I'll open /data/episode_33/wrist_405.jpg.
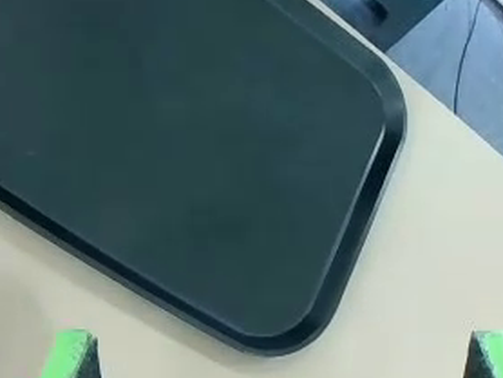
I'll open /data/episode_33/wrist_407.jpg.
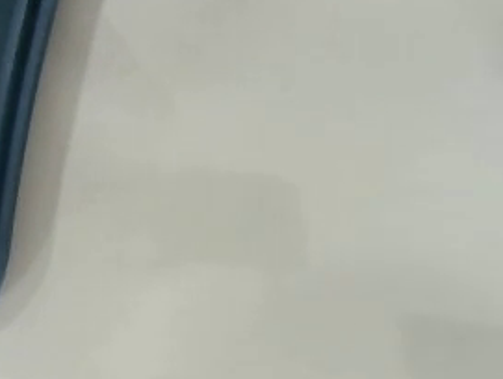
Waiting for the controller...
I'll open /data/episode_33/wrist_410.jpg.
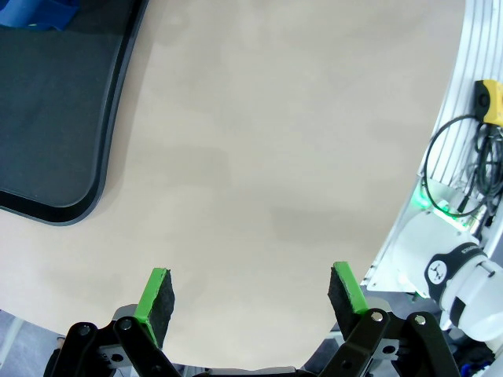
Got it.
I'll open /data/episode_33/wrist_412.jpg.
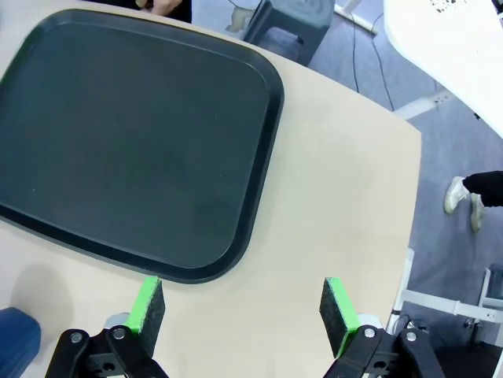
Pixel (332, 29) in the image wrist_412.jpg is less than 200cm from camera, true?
Yes.

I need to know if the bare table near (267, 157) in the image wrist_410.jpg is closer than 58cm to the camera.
Yes.

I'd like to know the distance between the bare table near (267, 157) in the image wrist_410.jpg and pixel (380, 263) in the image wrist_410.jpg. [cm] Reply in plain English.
Close to 36.2cm.

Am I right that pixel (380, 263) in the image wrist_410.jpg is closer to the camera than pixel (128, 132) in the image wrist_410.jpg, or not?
No.

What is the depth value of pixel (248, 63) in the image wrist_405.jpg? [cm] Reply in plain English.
The camera is 48.6cm from pixel (248, 63) in the image wrist_405.jpg.

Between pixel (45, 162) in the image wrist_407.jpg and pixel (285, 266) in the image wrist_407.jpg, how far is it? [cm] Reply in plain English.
Roughly 9.7cm in a straight line.

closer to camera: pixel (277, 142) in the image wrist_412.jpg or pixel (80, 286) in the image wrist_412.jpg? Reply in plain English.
The closer one is pixel (80, 286) in the image wrist_412.jpg.

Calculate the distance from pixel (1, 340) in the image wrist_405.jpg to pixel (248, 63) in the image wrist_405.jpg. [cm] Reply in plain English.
Around 26.5cm.

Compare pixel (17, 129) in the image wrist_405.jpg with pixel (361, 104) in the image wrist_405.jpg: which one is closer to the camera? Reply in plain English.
Pixel (17, 129) in the image wrist_405.jpg is nearer.

